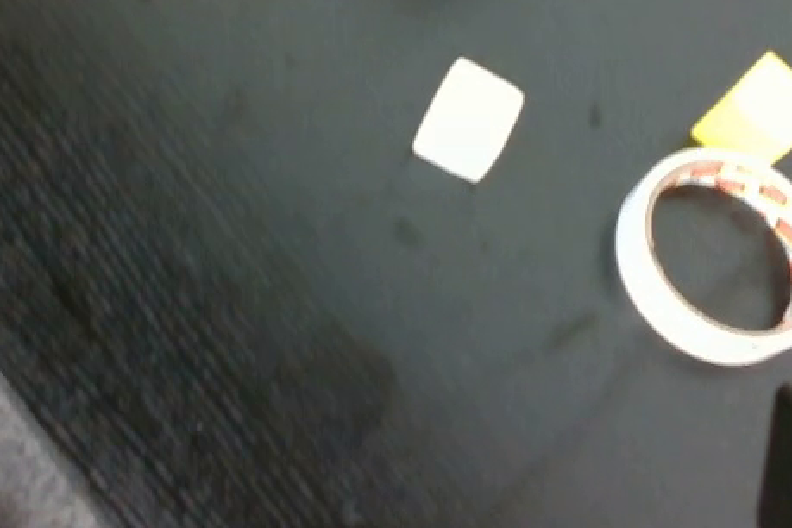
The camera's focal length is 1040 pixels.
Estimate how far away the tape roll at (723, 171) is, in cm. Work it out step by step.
Actual size: about 9.6 cm
Edges: (660, 162), (784, 348)
Apparent size = sqrt((784 - 660)^2 + (348 - 162)^2) = 224 px
Depth = focal length * actual size / apparent size = 1040 * 9.6 / 224 = 44.6 cm
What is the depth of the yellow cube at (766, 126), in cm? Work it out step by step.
Actual size: about 3.8 cm
Edges: (731, 90), (789, 149)
Apparent size = sqrt((789 - 731)^2 + (149 - 90)^2) = 83 px
Depth = focal length * actual size / apparent size = 1040 * 3.8 / 83 = 47.6 cm
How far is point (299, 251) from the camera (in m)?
0.430
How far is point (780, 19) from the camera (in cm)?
56.5
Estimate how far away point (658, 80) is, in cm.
52.3
